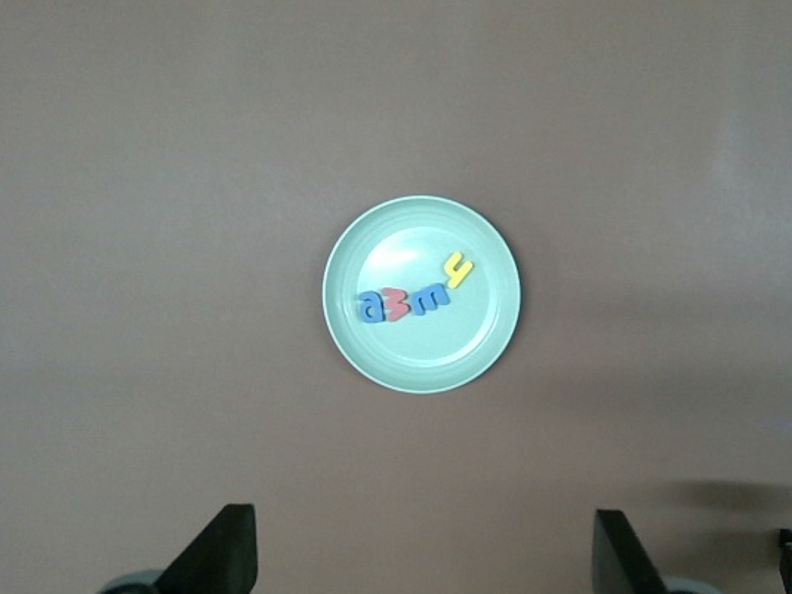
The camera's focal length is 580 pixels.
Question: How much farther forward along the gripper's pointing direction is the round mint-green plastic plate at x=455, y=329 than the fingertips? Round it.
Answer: Roughly 44 centimetres

